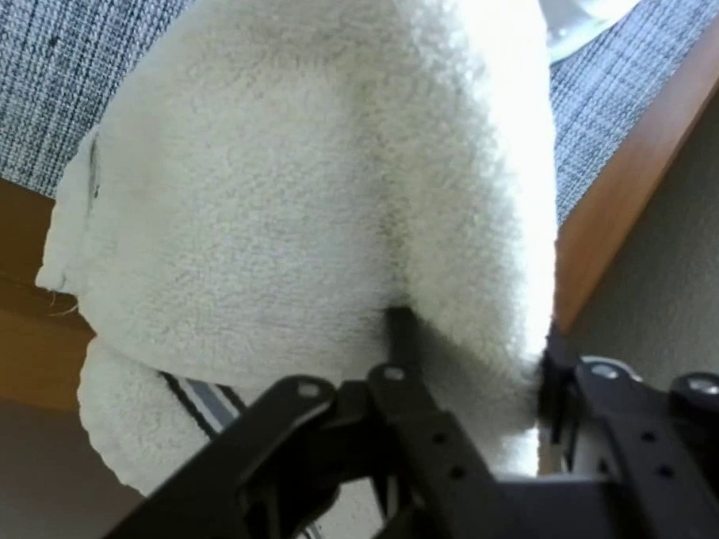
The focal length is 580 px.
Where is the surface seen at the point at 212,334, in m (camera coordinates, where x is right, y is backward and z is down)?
(-0.041, -0.164, 0.018)

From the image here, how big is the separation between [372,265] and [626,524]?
0.087 meters

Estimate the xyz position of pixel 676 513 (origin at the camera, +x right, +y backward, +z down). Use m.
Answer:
(0.042, -0.076, 0.032)

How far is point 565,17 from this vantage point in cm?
22.0

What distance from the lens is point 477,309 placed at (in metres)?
0.141

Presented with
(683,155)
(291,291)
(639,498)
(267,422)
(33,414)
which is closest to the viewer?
(639,498)

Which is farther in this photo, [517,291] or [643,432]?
[517,291]

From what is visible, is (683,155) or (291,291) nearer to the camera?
(291,291)

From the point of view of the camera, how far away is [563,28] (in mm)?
225

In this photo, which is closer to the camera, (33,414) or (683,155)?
(683,155)

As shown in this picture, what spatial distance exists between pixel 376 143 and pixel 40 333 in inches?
10.54

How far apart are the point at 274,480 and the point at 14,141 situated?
24.9 centimetres

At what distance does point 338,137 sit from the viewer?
0.144 m

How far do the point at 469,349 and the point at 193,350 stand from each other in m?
0.078

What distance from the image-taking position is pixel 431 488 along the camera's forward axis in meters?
0.084

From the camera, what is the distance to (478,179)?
13.0 centimetres

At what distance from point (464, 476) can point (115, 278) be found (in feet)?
0.428

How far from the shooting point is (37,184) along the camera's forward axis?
284 mm

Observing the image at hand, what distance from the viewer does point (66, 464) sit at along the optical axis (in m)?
0.391

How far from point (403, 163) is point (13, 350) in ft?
0.949

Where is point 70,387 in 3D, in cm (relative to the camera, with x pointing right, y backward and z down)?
(-17.0, -34.4, 6.9)

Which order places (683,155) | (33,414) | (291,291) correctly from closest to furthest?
1. (291,291)
2. (683,155)
3. (33,414)

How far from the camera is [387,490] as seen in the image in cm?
11.3
